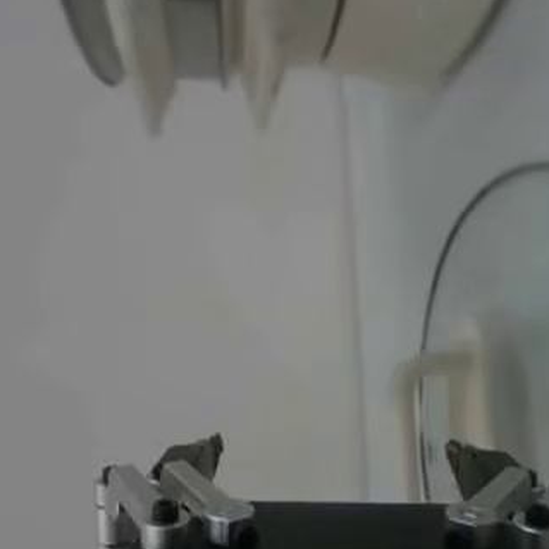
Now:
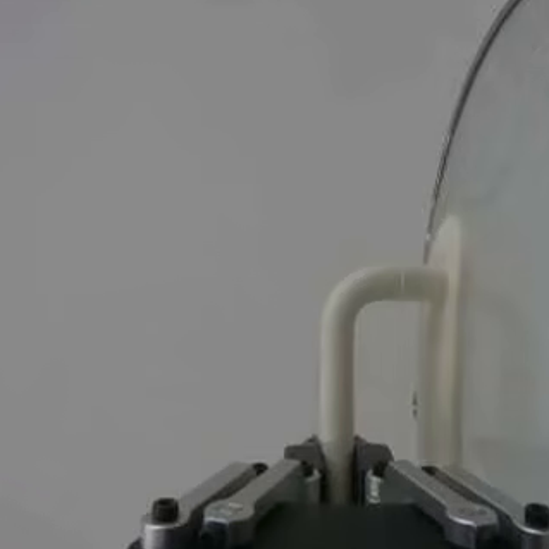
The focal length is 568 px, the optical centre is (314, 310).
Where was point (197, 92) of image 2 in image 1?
out of view
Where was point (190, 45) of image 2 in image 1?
out of view
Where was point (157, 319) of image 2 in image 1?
out of view
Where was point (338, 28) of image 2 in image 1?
[22, 96]
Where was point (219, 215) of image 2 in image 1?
out of view
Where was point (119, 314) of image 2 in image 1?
out of view
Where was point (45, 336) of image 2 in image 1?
out of view
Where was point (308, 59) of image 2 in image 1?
out of view
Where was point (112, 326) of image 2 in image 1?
out of view
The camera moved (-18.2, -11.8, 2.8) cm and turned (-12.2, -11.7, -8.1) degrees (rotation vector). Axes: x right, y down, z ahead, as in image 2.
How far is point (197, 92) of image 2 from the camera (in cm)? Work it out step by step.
Same point in image 1: out of view, so can't triangulate
Estimated depth ≈ 60.5 cm
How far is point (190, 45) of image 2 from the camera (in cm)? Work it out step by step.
Same point in image 1: out of view, so can't triangulate
Estimated depth ≈ 60.1 cm
